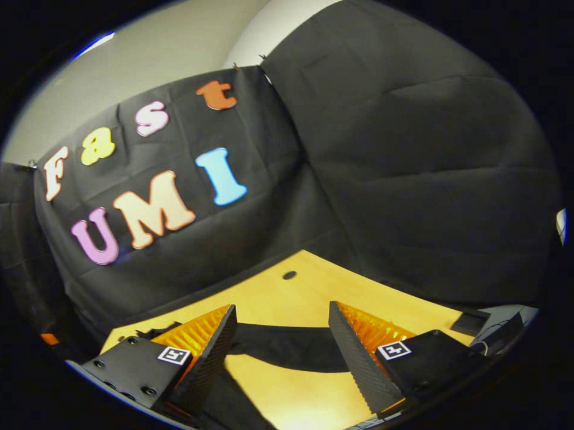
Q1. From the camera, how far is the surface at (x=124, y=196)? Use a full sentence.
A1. The surface at (x=124, y=196) lies at roughly 71.0 centimeters from the camera.

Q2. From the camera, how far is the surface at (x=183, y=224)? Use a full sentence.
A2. The surface at (x=183, y=224) lies at roughly 82.1 centimeters from the camera.

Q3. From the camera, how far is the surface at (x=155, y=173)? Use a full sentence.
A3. The surface at (x=155, y=173) lies at roughly 77.7 centimeters from the camera.

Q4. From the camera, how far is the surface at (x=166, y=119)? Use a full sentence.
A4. The surface at (x=166, y=119) lies at roughly 79.3 centimeters from the camera.

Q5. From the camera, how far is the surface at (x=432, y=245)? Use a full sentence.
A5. The surface at (x=432, y=245) lies at roughly 61.9 centimeters from the camera.

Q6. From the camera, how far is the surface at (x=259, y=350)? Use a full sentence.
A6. The surface at (x=259, y=350) lies at roughly 32.4 centimeters from the camera.

